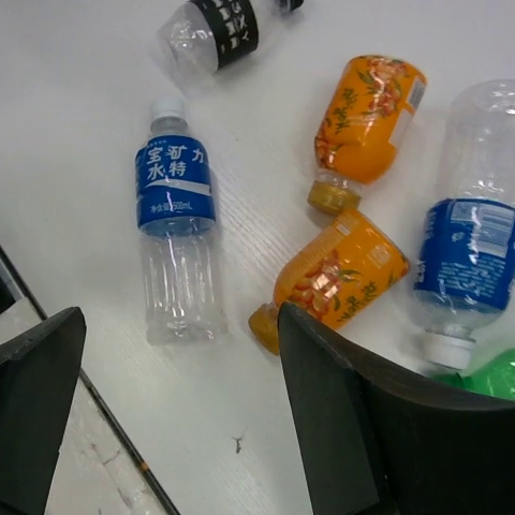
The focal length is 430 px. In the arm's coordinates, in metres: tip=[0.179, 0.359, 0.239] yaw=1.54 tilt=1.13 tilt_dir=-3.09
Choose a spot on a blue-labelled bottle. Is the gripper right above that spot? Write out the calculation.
Blue-labelled bottle: at (467, 263)
Going straight down, the gripper lands at: (230, 346)
Gap right in the picture ~ 0.164 m
Gap up in the picture ~ 0.048 m
Picture right, in the arm's axes = (cos(yaw), sin(yaw)) = (cos(1.54), sin(1.54)) = (0.031, 1.000)
Picture up, in the arm's axes = (-sin(yaw), cos(yaw)) = (-1.000, 0.031)
Move = gap right * picture right + gap up * picture up = 0.164 * (0.031, 1.000) + 0.048 * (-1.000, 0.031) = (-0.043, 0.165) m
Goal = tip + move = (0.179, 0.359) + (-0.043, 0.165) = (0.136, 0.524) m
Distance to move = sqrt((-0.043)**2 + 0.165**2) = 0.171 m
Lined up (within 0.02 m)? 0.171 >= 0.02, so no
